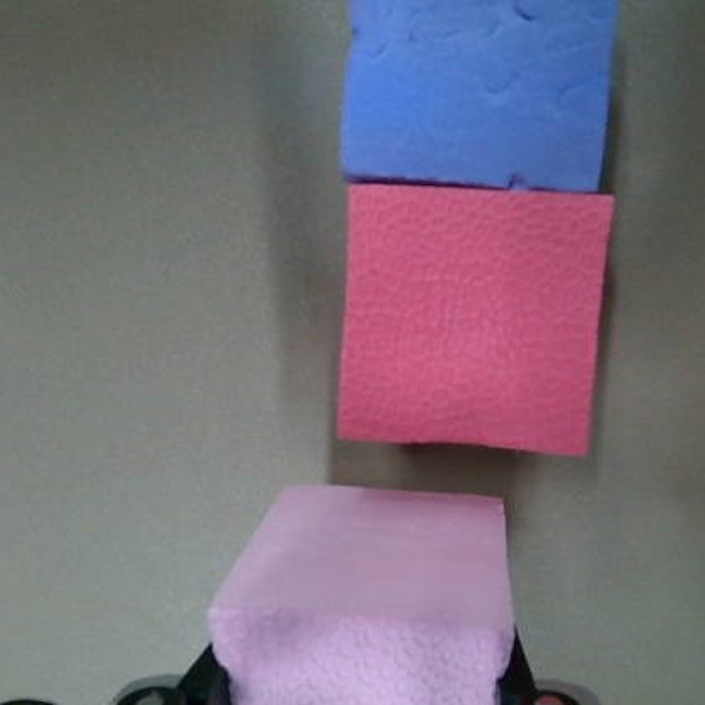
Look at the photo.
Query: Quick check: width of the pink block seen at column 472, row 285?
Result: 59 mm
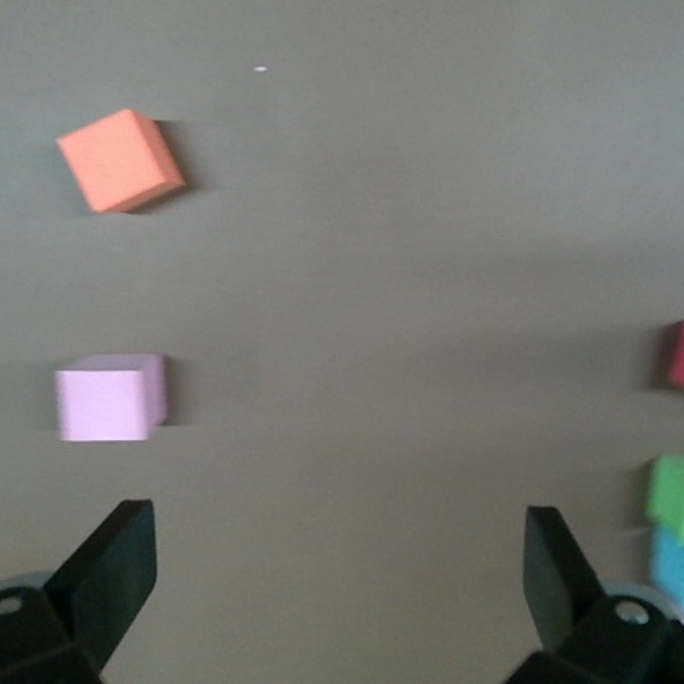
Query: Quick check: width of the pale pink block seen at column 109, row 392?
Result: 86 mm
